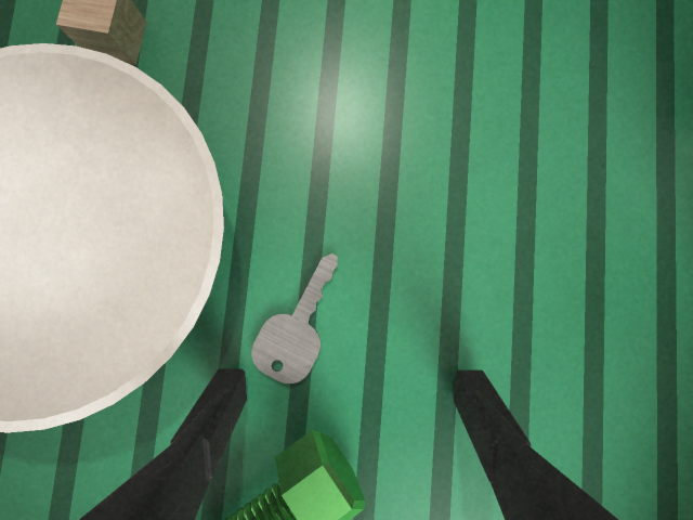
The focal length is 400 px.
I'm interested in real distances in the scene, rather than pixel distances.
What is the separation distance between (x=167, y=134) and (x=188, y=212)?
0.087ft

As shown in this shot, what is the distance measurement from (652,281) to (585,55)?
8.9 cm

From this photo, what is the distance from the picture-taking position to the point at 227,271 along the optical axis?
0.474 feet

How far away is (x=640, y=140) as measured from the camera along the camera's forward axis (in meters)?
0.150

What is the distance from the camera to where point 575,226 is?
5.78 inches

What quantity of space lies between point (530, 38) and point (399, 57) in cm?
5.2

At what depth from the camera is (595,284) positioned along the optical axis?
144 mm

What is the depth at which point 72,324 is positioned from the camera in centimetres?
13.8

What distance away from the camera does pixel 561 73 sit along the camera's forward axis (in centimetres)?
15.3

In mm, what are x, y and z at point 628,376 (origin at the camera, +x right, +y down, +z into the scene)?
(100, 41, 141)

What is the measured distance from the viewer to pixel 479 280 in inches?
5.69

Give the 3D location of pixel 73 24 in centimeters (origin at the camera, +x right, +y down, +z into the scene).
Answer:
(-9.3, -8.0, 13.6)

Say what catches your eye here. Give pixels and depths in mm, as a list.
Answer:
- key (293, 333): 139 mm
- block (104, 26): 136 mm
- bowl (95, 232): 142 mm

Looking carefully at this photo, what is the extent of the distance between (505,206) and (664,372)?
0.080 metres

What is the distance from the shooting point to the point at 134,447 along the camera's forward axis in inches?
5.42
